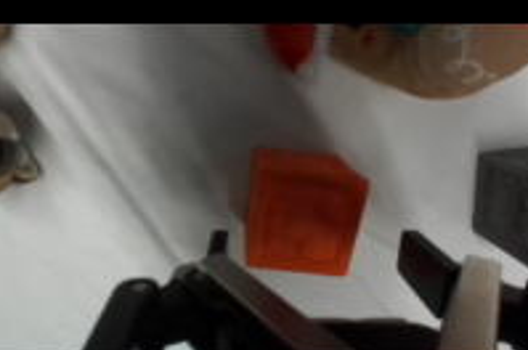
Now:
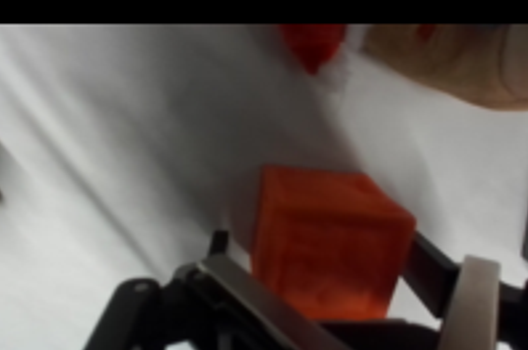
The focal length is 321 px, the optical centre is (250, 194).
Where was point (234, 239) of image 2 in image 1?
[231, 212]
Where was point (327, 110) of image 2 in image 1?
[306, 101]
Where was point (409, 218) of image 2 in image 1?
[365, 182]
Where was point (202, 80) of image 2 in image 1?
[206, 77]
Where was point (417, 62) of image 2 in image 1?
[365, 61]
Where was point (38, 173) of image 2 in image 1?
[72, 151]
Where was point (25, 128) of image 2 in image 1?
[63, 114]
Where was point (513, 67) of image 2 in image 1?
[425, 63]
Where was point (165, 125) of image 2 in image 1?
[176, 113]
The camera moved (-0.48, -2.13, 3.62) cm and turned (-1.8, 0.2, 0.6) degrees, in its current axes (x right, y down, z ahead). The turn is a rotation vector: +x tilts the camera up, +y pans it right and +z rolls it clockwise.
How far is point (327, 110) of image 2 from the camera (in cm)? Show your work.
Match in image 1: (306, 101)
Lens distortion: small
Corrected for the turn = (306, 101) rotated by (1.8, -0.2, -0.6) degrees = (304, 89)
Shift in x = 304 - 327 = -23 px
Pixels from centre = 304 - 250 = 54 px
Depth = (focal length * move right - pixels from centre * move ahead) / shift = (321 * (-0.48) - 54 * 3.62) / (-23) = (-154.08 - 195.48) / (-23) = -349.56 / (-23) = 15.2 cm
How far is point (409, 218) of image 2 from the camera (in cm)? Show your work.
Match in image 1: (365, 182)
Lens distortion: small
Corrected for the turn = (365, 182) rotated by (1.8, -0.2, -0.6) degrees = (364, 171)
Shift in y = 171 - 218 = -47 px
Pixels from centre = 171 - 194 = -23 px
Depth = (focal length * move down - pixels from centre * move ahead) / shift = (321 * (-2.13) - (-23) * 3.62) / (-47) = (-683.73 - (-83.26)) / (-47) = -600.47 / (-47) = 12.8 cm
